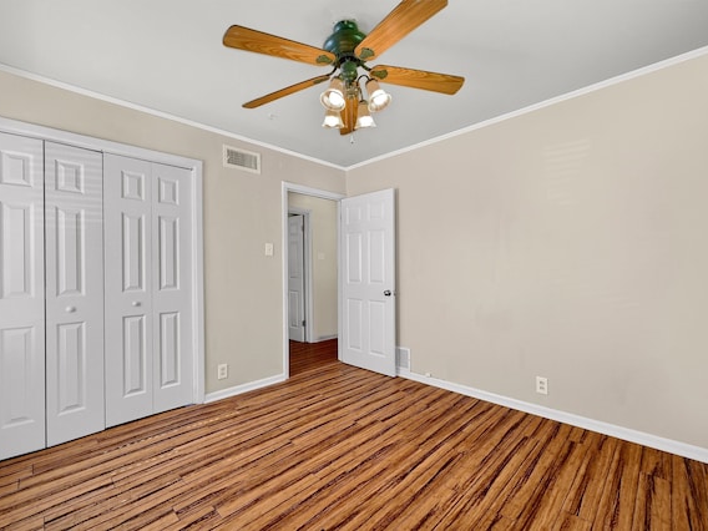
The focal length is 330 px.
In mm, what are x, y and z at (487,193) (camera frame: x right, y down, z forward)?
(1216, -648, 2997)

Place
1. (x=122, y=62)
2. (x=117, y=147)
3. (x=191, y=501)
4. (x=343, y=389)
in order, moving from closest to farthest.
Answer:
1. (x=191, y=501)
2. (x=122, y=62)
3. (x=117, y=147)
4. (x=343, y=389)

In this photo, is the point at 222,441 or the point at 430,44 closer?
the point at 430,44

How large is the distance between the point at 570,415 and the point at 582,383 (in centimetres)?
28

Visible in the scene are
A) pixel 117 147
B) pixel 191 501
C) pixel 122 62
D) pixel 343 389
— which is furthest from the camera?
pixel 343 389

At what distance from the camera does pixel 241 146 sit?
330 centimetres

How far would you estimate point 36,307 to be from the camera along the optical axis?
229 centimetres

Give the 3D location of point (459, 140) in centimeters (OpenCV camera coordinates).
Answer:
(102, -120, 319)

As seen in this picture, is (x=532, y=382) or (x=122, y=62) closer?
(x=122, y=62)

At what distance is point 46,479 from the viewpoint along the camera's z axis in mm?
1992

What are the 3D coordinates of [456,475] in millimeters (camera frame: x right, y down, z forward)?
(609, 1238, 1957)

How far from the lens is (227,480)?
1.95 m

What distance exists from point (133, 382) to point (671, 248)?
398cm

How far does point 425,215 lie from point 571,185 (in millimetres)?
1320

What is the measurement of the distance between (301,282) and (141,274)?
9.30 ft

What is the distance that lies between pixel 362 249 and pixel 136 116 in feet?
8.01

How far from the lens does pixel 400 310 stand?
3.71m

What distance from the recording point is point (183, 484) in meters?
1.93

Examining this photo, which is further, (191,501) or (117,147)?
(117,147)

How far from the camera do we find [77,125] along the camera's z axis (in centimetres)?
245

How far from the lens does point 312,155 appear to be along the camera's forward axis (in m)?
3.82

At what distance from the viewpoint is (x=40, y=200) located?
7.55 feet

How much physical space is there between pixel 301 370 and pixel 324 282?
1863mm
